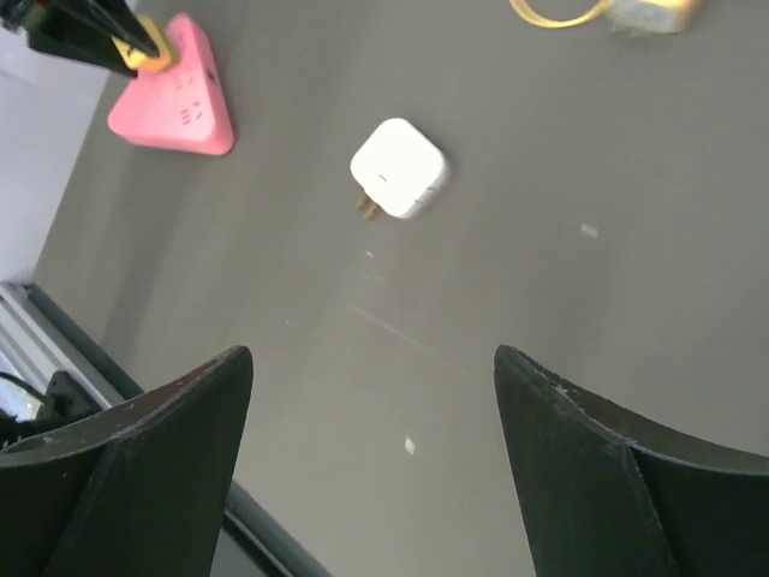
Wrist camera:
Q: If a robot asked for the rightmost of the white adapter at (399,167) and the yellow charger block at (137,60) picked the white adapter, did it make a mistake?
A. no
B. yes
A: A
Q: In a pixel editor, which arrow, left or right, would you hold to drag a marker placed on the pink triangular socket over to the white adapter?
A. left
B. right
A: B
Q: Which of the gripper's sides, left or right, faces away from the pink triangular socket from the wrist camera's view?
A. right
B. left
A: A
